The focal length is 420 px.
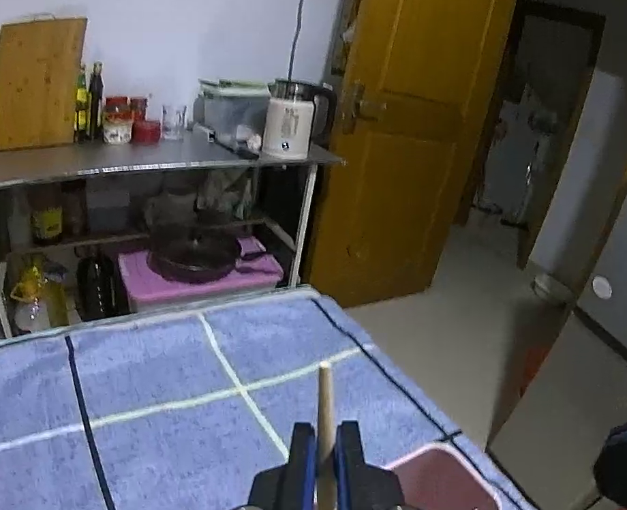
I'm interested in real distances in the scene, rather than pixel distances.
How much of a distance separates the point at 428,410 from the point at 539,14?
3340 mm

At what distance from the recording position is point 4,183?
2.704 ft

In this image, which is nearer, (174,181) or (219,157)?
(219,157)

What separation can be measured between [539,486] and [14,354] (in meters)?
1.37

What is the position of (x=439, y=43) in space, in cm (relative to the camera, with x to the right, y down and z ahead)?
(47.4, -84.3, 144.2)

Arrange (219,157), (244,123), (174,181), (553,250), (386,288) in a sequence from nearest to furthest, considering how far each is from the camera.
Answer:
(219,157)
(244,123)
(174,181)
(386,288)
(553,250)

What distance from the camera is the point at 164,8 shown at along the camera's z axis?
1225mm

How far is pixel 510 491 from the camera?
333mm

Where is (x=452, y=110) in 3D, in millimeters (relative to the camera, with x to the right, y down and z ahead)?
(579, -634, 1655)

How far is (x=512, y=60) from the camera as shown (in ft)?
9.63

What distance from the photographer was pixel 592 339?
908 mm

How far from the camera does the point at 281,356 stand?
0.48 m

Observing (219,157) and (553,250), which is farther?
(553,250)

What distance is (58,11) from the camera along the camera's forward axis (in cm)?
102.7

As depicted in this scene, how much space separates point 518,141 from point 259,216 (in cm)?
287.9

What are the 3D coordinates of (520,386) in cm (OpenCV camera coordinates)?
(90.2, 54.4, 159.3)

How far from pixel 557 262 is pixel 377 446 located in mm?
2826

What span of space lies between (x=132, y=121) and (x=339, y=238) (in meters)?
0.89

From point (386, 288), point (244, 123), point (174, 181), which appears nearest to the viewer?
point (244, 123)

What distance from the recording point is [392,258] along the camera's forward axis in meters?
1.91

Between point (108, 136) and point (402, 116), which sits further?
point (402, 116)

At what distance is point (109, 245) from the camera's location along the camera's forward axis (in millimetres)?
1378

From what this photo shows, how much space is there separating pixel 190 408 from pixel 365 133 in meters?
1.28
